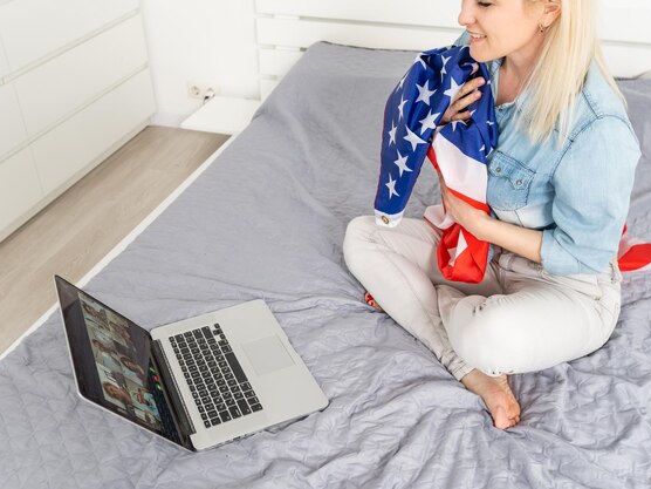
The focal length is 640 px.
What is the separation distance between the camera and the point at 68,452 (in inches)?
40.0

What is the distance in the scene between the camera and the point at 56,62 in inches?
92.5

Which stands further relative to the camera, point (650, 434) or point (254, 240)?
point (254, 240)

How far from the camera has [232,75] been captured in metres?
2.80

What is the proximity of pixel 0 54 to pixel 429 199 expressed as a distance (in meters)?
1.48

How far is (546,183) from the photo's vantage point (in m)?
1.18

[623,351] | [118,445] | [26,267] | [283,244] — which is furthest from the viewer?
[26,267]

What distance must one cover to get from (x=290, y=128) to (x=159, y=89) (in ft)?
4.03

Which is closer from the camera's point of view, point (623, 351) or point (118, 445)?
point (118, 445)

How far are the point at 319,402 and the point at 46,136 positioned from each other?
5.68ft

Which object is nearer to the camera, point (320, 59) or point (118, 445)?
point (118, 445)

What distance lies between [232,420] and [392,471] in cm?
29

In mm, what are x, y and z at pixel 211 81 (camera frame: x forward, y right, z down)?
(2853, -512, -730)

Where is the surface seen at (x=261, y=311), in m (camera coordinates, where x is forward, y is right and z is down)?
(1.34, -0.13, 0.14)

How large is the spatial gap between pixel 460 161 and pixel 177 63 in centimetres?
199

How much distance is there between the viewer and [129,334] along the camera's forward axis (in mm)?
1163

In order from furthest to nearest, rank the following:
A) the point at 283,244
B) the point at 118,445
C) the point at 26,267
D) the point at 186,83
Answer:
the point at 186,83, the point at 26,267, the point at 283,244, the point at 118,445

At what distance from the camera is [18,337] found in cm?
189

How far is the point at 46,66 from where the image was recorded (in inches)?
90.6

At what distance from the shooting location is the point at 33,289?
207 cm

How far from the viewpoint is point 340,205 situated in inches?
67.3

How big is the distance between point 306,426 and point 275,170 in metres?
0.90

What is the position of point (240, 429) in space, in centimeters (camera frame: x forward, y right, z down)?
(109, -14, 32)
